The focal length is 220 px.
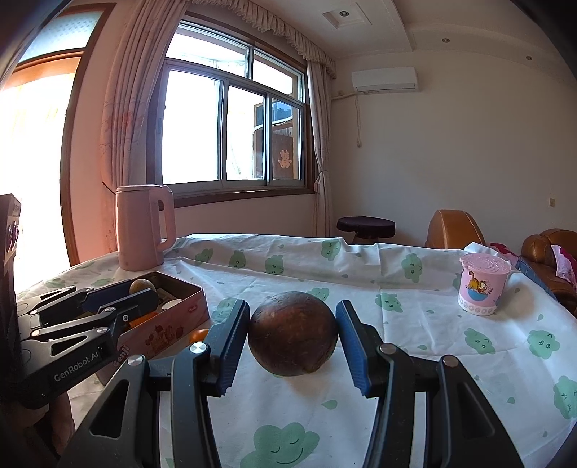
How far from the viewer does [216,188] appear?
5.031 ft

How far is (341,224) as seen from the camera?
2.124 metres

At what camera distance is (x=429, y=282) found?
1.209ft

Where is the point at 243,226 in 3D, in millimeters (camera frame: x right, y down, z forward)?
(-381, -174, 1733)

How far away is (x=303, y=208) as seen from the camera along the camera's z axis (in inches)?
92.93

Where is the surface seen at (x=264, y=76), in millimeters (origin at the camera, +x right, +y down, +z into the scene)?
(-276, -1764, 1750)

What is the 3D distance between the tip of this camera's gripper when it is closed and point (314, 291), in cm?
27.1

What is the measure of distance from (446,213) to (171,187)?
1807mm

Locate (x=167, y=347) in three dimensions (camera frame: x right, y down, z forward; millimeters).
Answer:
(-159, 128, 230)

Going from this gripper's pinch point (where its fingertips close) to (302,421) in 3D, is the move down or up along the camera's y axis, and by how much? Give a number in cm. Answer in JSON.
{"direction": "down", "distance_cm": 11.3}

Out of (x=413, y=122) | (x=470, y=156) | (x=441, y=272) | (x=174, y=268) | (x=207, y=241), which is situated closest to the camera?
(x=441, y=272)

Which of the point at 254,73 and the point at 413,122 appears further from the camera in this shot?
the point at 413,122

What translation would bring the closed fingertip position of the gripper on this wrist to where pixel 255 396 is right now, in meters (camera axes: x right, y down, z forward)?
(-0.035, 0.105, 0.046)

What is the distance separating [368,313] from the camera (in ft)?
1.021

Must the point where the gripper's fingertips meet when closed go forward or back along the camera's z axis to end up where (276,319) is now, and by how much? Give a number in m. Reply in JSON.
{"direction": "back", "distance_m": 0.025}

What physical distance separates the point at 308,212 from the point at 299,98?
4.615 ft

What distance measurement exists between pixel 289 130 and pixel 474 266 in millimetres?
2367

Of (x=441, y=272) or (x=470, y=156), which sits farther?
(x=470, y=156)

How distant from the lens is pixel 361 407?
15.5 centimetres

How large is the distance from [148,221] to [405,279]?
1.968 ft

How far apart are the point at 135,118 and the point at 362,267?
49.58 inches

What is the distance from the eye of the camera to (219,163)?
1.526 meters

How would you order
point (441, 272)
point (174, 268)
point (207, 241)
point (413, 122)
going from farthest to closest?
point (413, 122) → point (207, 241) → point (174, 268) → point (441, 272)

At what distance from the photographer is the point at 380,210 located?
2.378m

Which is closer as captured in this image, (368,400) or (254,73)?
(368,400)

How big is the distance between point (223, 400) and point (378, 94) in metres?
2.907

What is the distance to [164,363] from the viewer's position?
0.221 feet
